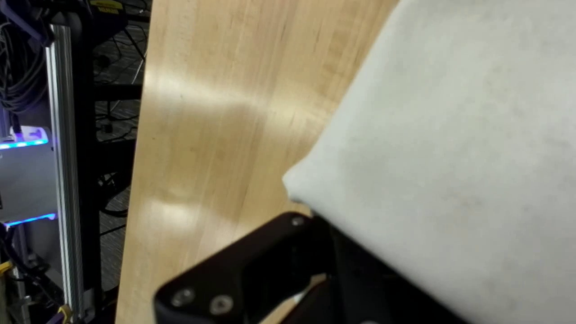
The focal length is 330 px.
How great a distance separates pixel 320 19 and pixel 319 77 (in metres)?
0.030

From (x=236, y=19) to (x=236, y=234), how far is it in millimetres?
149

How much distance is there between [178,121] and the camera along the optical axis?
254 millimetres

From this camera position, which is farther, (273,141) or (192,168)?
(192,168)

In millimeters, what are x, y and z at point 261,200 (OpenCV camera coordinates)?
(-19, 26, 227)

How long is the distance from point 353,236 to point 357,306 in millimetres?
31

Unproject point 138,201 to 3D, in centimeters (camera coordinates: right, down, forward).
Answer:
(-14.0, 3.6, 30.7)

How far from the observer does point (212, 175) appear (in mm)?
247

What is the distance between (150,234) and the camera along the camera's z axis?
12.12 inches

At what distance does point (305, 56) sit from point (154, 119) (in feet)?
0.484

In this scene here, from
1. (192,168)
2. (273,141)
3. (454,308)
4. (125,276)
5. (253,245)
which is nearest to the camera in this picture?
(454,308)

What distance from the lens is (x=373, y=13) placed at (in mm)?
164

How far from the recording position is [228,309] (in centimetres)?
8.6

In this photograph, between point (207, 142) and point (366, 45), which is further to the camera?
point (207, 142)

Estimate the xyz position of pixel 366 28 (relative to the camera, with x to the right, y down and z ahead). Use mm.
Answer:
(39, -68, 167)

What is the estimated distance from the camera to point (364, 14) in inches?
6.54

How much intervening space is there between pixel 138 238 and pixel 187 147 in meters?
0.126

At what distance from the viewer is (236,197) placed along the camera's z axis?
9.38 inches

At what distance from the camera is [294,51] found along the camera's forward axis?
190mm

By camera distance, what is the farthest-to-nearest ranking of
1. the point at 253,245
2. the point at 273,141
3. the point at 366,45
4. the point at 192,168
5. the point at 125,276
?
1. the point at 125,276
2. the point at 192,168
3. the point at 273,141
4. the point at 366,45
5. the point at 253,245

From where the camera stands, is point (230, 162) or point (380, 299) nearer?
point (380, 299)

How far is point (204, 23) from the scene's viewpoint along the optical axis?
0.221m
